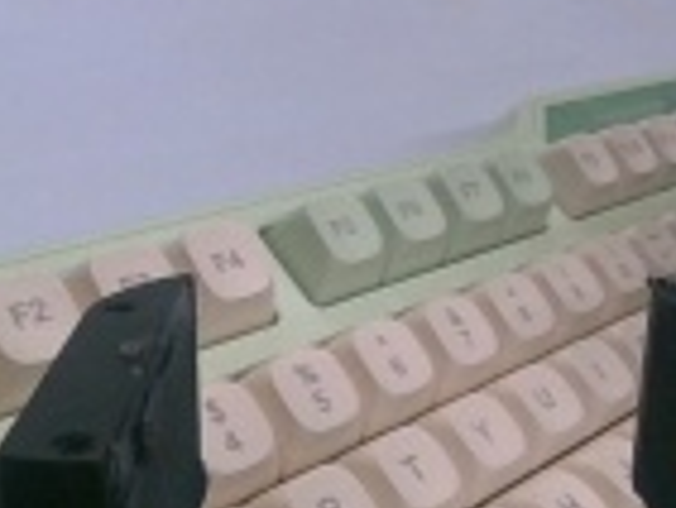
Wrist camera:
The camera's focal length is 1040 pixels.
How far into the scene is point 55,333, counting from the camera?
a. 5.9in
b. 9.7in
a
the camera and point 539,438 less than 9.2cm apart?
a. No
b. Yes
a
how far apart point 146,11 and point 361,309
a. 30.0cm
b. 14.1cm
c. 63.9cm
b
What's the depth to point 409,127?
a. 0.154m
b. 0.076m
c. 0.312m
c
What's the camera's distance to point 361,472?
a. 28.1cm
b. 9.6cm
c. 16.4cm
c
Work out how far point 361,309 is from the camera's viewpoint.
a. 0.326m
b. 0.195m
b
